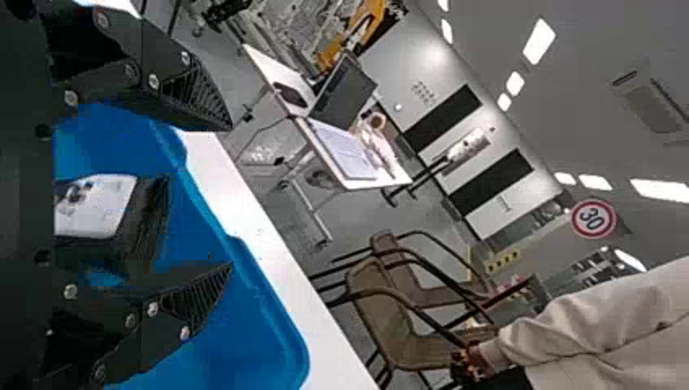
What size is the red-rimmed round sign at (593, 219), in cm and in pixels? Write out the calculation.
Real size ~ 44.1 cm
Edges: (593, 200), (593, 238)
Size in the image = 238 - 200 = 38 px
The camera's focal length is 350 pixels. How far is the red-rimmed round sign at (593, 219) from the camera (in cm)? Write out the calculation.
Distance from the camera = focal length * real size / size in the image = 350 * 44.1 / 38 = 406.2 cm
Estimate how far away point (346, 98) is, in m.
1.273
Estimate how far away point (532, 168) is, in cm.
853.0
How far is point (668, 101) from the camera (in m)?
3.060
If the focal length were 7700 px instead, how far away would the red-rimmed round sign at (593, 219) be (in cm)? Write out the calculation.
Distance from the camera = focal length * real size / size in the image = 7700 * 44.1 / 38 = 8936.1 cm
